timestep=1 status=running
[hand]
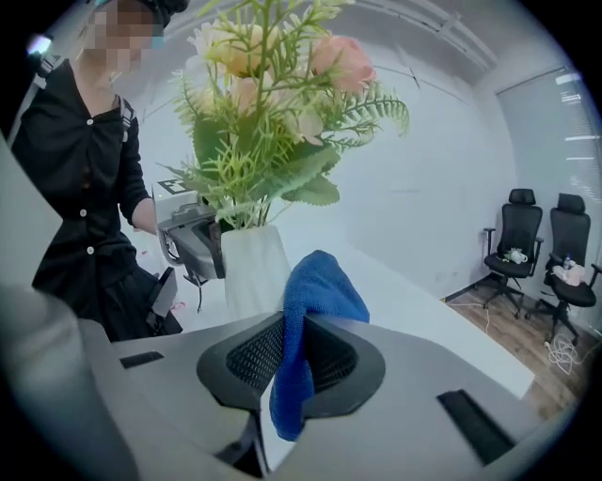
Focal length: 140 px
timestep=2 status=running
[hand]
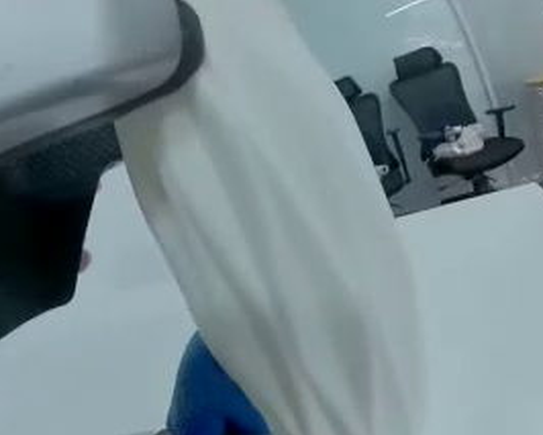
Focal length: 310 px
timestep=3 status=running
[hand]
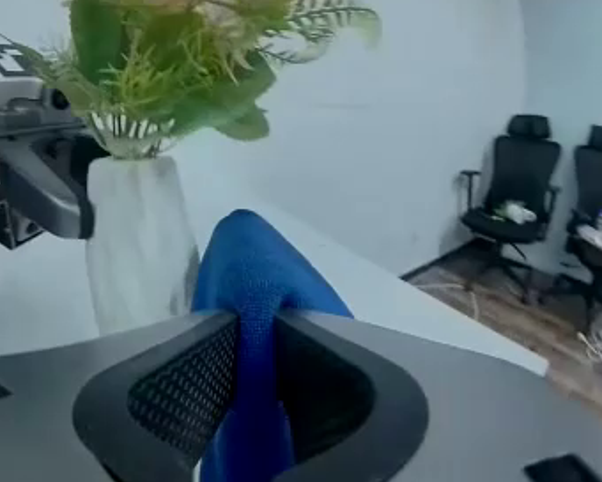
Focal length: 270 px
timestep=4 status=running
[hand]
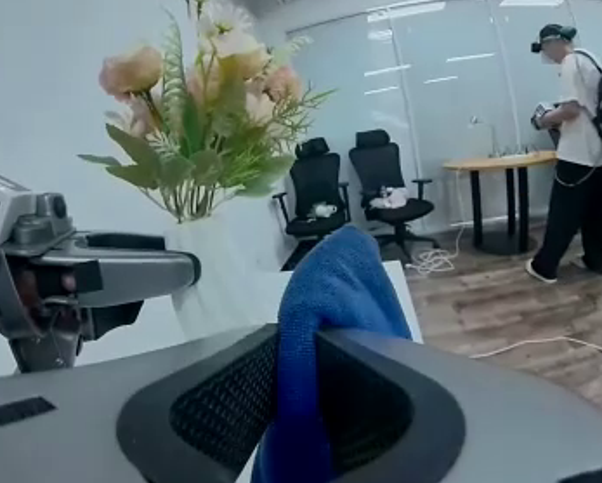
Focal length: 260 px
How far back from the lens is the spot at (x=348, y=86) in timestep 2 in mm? About 2252 mm
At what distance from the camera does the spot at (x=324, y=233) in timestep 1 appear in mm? About 867 mm
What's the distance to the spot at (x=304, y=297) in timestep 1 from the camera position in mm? About 103 mm
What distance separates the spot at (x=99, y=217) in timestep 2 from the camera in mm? About 840 mm
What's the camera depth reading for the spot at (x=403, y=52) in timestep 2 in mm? About 2163 mm
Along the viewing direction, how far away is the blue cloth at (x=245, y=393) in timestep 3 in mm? About 108 mm
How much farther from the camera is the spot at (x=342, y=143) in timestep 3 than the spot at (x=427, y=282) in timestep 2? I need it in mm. 857 mm
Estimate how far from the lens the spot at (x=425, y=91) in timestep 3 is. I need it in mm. About 1326 mm
